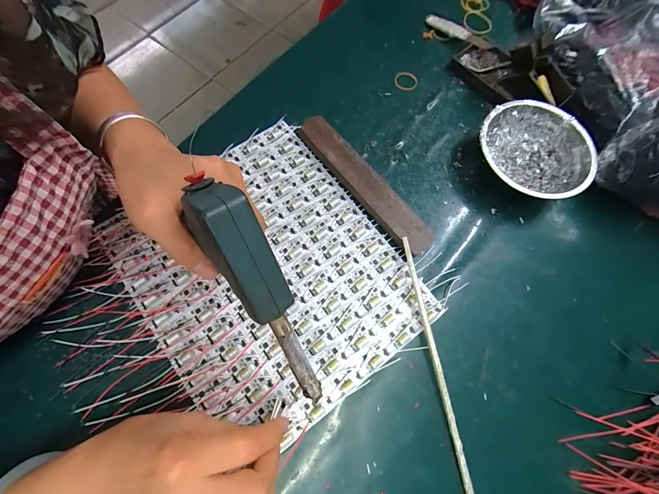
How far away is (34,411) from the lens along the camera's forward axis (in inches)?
10.20

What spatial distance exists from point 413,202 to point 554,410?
0.244 m

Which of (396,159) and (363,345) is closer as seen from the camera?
(363,345)

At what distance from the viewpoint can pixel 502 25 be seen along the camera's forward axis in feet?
1.416

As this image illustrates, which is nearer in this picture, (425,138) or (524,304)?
(524,304)

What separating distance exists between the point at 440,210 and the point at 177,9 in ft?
5.751

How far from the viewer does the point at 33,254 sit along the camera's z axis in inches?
7.83

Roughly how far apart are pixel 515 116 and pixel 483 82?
77mm

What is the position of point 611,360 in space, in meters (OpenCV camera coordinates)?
(0.279, 0.113, 0.289)

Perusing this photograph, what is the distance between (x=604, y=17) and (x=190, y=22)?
5.259 feet

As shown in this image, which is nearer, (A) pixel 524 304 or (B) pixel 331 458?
(B) pixel 331 458

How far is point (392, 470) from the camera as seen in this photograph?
257 millimetres

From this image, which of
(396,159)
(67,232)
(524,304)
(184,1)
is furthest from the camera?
(184,1)

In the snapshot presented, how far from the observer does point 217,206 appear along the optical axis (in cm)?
15.4

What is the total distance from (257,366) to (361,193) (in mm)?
207

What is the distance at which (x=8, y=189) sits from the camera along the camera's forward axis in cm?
18.0

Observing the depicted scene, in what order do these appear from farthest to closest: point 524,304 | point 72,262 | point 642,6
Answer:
point 642,6 → point 524,304 → point 72,262

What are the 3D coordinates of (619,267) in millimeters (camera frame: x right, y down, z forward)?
(328, 23, 331)

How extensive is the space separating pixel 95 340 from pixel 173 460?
175 mm

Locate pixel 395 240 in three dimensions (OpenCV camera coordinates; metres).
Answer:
(0.071, -0.007, 0.317)

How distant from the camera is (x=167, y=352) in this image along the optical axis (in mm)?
277

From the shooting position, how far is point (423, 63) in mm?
406

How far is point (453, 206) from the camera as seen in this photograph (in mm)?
341
